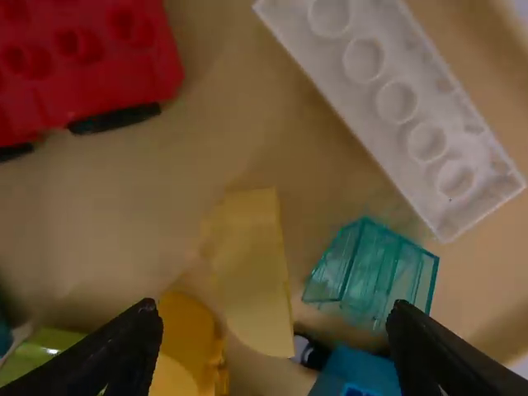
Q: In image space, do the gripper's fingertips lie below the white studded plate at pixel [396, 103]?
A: Yes.
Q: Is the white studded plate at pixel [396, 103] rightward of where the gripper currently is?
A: yes
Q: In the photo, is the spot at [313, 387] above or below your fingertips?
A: In the photo, the spot at [313, 387] is below the fingertips.
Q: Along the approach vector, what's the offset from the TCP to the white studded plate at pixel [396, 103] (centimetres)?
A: The forward distance from the fingertips along the tool axis to the white studded plate at pixel [396, 103] is 3.3 centimetres.
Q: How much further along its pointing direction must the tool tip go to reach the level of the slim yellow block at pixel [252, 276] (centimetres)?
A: Along where the gripper points, the separation between its tips and the slim yellow block at pixel [252, 276] is 0.5 centimetres.
